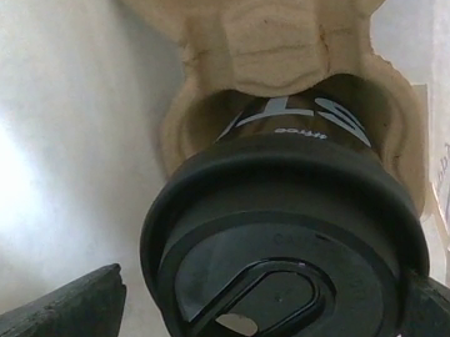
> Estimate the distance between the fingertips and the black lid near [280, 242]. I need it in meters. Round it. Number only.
0.02
